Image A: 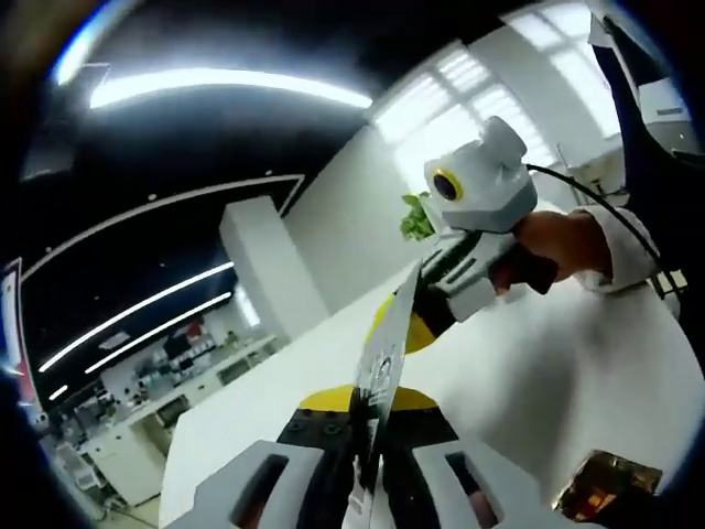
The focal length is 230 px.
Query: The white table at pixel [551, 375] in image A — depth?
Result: ~12.7cm
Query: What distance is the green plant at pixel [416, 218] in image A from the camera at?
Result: ~111.6cm
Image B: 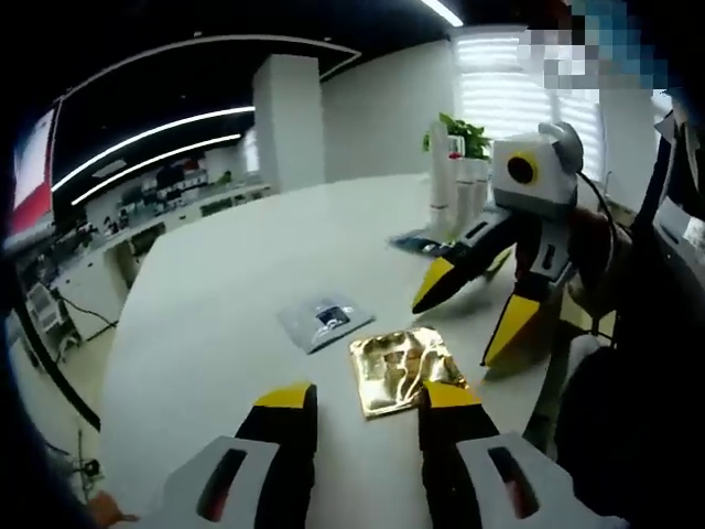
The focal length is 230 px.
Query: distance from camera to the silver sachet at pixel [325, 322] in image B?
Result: ~18.5cm
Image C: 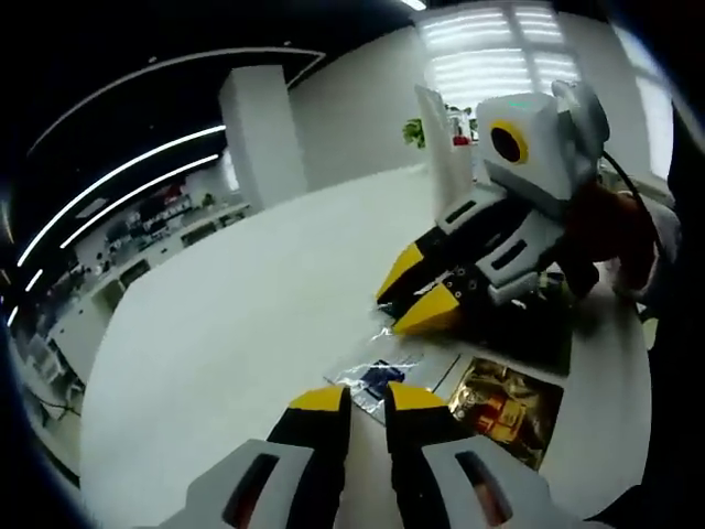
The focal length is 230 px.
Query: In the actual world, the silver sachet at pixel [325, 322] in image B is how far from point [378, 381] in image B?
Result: ~7.2cm
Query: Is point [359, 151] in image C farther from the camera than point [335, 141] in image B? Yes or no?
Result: No
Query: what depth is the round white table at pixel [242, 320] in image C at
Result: ~21.5cm
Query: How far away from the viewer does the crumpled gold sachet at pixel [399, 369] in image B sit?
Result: ~13.9cm
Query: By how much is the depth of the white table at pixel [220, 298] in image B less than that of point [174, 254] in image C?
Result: 134.3cm
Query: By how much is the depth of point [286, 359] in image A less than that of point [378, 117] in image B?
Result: 195.2cm
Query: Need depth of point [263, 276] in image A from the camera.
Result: ~268.3cm
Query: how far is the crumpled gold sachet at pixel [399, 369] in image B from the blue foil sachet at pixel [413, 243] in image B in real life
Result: ~20.6cm
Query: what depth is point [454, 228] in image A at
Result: ~19.1cm
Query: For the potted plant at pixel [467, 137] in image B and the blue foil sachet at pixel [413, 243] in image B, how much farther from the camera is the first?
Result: ~60.0cm
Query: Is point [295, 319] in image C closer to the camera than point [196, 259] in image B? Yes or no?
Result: Yes
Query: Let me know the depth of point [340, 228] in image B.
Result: ~41.6cm
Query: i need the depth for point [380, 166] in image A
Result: ~268.6cm
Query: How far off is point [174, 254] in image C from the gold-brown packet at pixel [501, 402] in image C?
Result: ~231.8cm
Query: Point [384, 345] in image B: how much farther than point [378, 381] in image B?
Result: ~2.7cm
